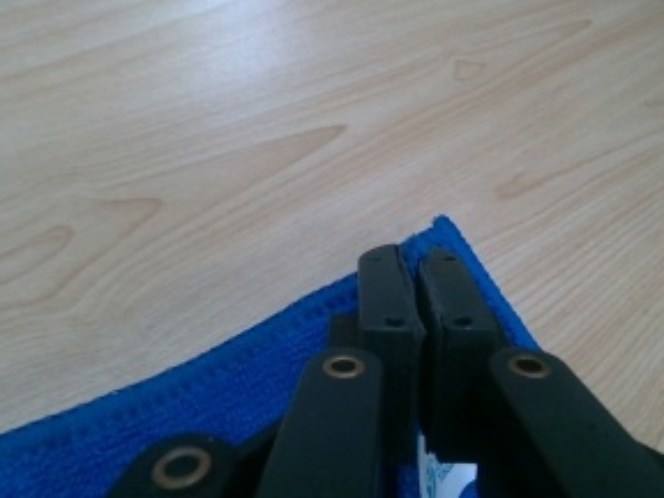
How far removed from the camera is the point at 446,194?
0.181 metres

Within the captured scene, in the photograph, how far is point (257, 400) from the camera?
0.362 feet

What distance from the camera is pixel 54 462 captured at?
3.58 inches

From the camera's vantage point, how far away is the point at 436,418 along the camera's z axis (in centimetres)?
8.0

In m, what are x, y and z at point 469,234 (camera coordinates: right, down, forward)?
(0.048, -0.005, 0.174)

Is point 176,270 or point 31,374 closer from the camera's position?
point 31,374

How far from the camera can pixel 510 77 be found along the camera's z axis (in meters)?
0.226

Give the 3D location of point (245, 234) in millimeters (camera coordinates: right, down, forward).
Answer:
(-26, -5, 156)

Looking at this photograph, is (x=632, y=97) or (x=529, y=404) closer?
(x=529, y=404)

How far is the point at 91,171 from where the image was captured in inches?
6.13

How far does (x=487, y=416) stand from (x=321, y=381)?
25 mm

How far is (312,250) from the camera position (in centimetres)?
15.8

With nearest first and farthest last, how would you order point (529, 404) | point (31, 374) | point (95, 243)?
point (529, 404), point (31, 374), point (95, 243)

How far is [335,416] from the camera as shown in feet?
0.201

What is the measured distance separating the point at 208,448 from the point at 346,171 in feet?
0.423

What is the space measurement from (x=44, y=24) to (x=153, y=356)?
131 mm

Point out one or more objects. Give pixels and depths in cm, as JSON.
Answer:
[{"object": "cloth", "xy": [210, 393], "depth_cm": 10.8}]

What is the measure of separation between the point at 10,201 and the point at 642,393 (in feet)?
0.659
